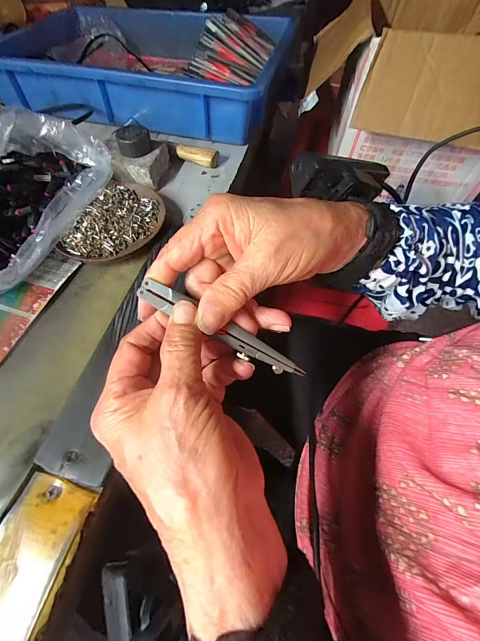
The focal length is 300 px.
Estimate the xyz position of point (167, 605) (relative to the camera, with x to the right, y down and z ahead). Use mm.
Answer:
(-32, 116, 135)

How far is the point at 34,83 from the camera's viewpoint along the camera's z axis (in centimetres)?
36.0

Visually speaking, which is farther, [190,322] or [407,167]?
[407,167]

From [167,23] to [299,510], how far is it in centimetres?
76.1

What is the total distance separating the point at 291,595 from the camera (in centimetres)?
14.0

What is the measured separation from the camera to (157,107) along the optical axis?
0.361 meters

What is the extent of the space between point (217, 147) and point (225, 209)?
0.286 metres

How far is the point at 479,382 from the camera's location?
0.193m

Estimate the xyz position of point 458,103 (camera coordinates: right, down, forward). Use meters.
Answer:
(0.249, -0.256, 0.350)

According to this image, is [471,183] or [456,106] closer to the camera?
[456,106]

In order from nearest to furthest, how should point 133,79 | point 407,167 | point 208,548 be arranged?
point 208,548 → point 133,79 → point 407,167

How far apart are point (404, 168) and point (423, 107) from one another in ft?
0.365

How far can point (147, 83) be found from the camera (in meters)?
0.328

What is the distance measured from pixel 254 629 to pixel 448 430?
0.148 m

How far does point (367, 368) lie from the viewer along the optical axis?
34.2 cm

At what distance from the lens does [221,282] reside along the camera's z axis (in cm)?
16.7

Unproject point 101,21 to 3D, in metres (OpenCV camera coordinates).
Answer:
(-0.257, -0.556, 0.469)

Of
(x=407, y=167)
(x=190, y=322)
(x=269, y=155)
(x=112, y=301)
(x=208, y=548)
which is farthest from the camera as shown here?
(x=269, y=155)

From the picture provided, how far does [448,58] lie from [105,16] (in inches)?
22.39

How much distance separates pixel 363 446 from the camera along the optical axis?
0.909 ft

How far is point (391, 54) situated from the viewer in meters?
0.338

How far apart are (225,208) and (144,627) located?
0.191 m

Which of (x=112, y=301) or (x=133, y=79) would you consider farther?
(x=133, y=79)
